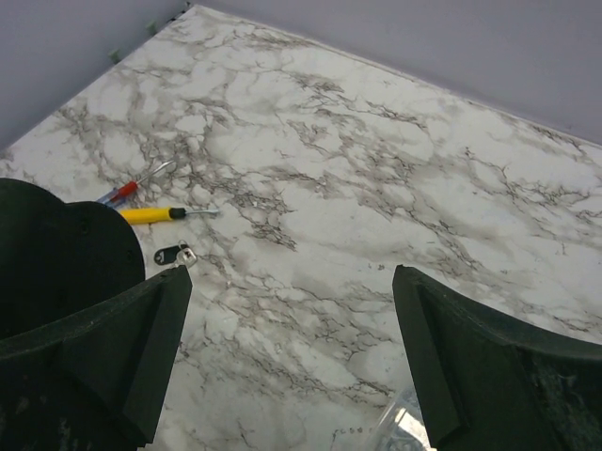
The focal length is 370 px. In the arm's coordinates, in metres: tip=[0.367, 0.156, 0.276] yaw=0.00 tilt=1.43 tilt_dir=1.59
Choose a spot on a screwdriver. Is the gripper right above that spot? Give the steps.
Screwdriver: at (138, 215)
Going straight down, the gripper lands at: (335, 383)
Gap right in the picture ≈ -0.252 m
Gap up in the picture ≈ 0.217 m
Picture right, in the arm's axes = (cos(yaw), sin(yaw)) = (cos(0.00), sin(0.00)) = (1.000, 0.000)
Picture up, in the arm's axes = (-sin(yaw), cos(yaw)) = (0.000, 1.000)
Move = gap right × picture right + gap up × picture up = -0.252 × (1.000, 0.000) + 0.217 × (0.000, 1.000) = (-0.252, 0.217) m
Goal = tip + move = (0.367, 0.156) + (-0.252, 0.217) = (0.115, 0.373) m
Distance to move = √((-0.252)² + 0.217²) = 0.333 m
Lined up (within 0.02 m)? 0.333 ≥ 0.02, so no
